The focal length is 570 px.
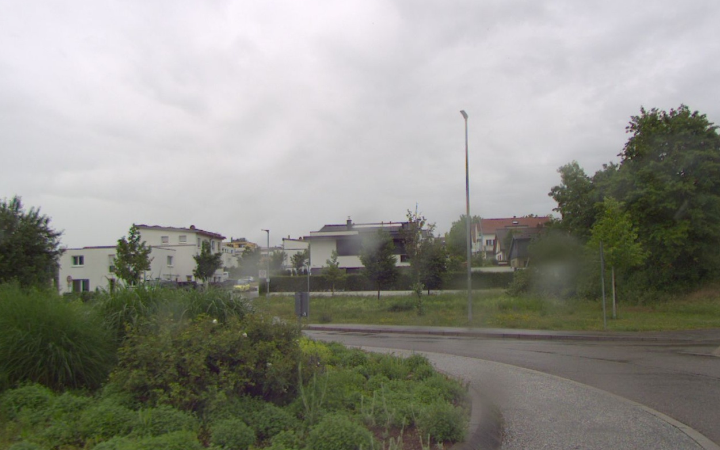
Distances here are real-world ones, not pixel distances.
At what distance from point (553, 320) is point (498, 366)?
12884mm

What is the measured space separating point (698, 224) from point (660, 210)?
1.89 m

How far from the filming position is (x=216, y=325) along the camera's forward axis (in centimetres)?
602

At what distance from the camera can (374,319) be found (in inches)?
969

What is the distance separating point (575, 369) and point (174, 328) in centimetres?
742

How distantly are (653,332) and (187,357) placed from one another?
18.2 meters

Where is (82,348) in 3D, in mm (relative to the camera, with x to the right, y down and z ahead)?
(-3122, 1328, 6132)

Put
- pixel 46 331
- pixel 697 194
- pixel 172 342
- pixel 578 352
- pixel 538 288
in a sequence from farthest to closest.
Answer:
1. pixel 538 288
2. pixel 697 194
3. pixel 578 352
4. pixel 46 331
5. pixel 172 342

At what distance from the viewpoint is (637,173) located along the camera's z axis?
32760 millimetres

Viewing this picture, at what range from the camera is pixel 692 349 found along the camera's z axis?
14.2m

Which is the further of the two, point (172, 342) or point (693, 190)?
point (693, 190)

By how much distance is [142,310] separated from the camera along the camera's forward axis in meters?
6.65

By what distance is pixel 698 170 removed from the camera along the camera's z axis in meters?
31.5

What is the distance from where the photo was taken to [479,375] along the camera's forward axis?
898 centimetres

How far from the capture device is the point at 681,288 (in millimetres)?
31492

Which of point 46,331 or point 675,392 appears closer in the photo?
point 46,331

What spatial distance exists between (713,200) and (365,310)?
63.4 feet

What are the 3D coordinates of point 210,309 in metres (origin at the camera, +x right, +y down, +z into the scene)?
(-1.70, 0.93, 6.33)

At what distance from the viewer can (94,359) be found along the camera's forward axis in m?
6.19

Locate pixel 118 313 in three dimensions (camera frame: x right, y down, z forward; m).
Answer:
(-3.12, 1.09, 7.09)

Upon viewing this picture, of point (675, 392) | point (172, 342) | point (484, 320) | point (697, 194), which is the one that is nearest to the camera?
point (172, 342)

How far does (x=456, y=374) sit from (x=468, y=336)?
10346mm
